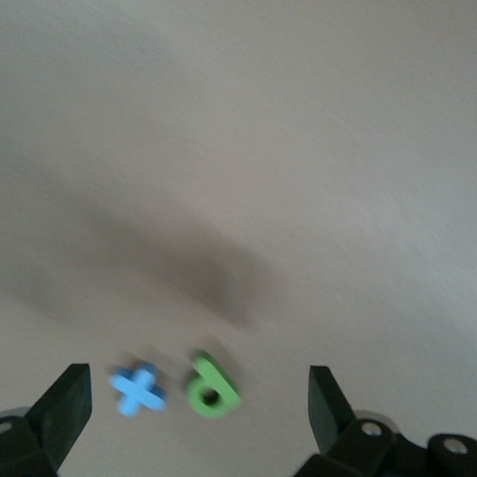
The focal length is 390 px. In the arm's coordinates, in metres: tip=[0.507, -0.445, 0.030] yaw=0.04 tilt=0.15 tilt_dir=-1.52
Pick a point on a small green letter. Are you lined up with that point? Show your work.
Small green letter: at (213, 395)
Going straight down, the gripper lands at: (203, 344)
Offset right in the picture ~ 0.004 m
Offset up in the picture ~ -0.029 m
Picture right, in the arm's axes = (cos(yaw), sin(yaw)) = (cos(0.04), sin(0.04)) = (0.999, 0.040)
Picture up, in the arm's axes = (-sin(yaw), cos(yaw)) = (-0.040, 0.999)
Move = offset right * picture right + offset up * picture up = 0.004 * (0.999, 0.040) + (-0.029) * (-0.040, 0.999) = (0.005, -0.029) m
New position = tip + move = (0.507, -0.445) + (0.005, -0.029) = (0.512, -0.474) m
Length of the move = sqrt(0.005**2 + (-0.029)**2) = 0.029 m
Lined up (within 0.02 m)? 0.029 >= 0.02, so no
